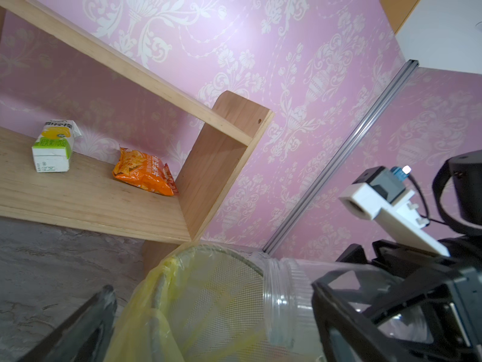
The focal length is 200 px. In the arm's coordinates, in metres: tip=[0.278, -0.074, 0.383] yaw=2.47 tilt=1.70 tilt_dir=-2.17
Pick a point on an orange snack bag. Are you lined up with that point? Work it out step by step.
Orange snack bag: at (139, 169)
Where the gripper would land if lowered vertically: below the image
Gap right in the image ≈ -0.116 m
Gap up in the image ≈ 0.339 m
Image right, in the arm's axes = (cos(yaw), sin(yaw)) = (cos(2.47), sin(2.47)) = (-0.783, 0.622)
Image up, in the arm's axes = (-sin(yaw), cos(yaw)) = (-0.622, -0.783)
Move = gap right × image right + gap up × image up = -0.116 × (-0.783, 0.622) + 0.339 × (-0.622, -0.783) = (-0.120, -0.338) m
Goal = tip + move = (0.278, -0.074) + (-0.120, -0.338) = (0.158, -0.412) m
Distance to move = √((-0.120)² + (-0.338)²) = 0.359 m
Lined up (within 0.02 m)? 0.359 ≥ 0.02, so no
